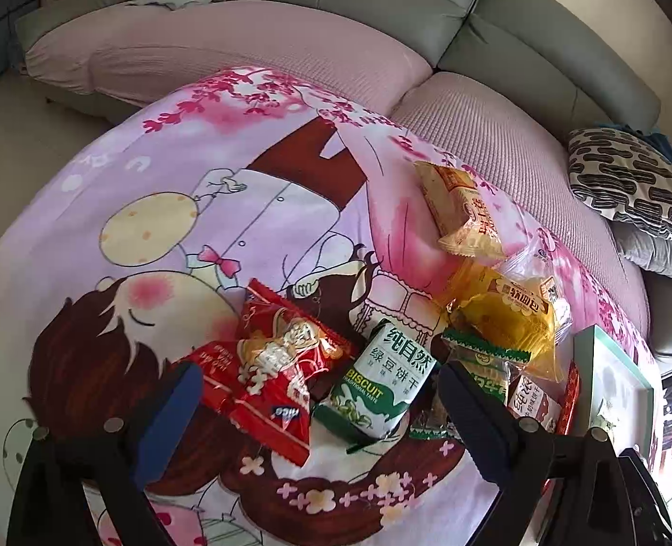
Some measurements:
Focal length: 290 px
What's the depth to the spot at [349, 121]?
Answer:
28 cm
What distance is the spot at [328, 249] from the camera at?
Answer:
19 cm
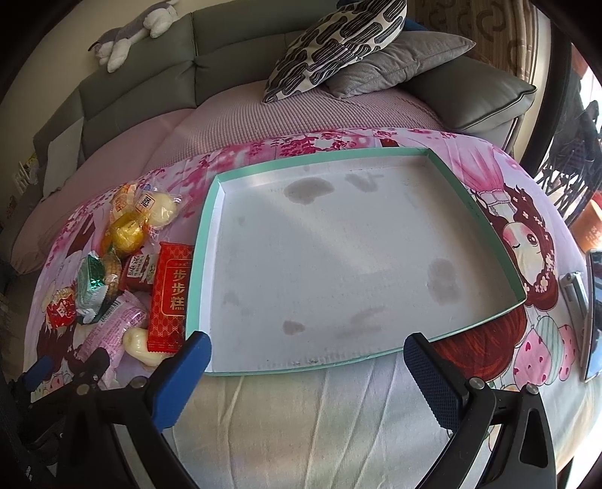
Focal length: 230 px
What's the depth to the spot at [159, 356]?
Answer:
17 cm
What distance is the spot at [300, 336] from the camera at?
Answer:
18 cm
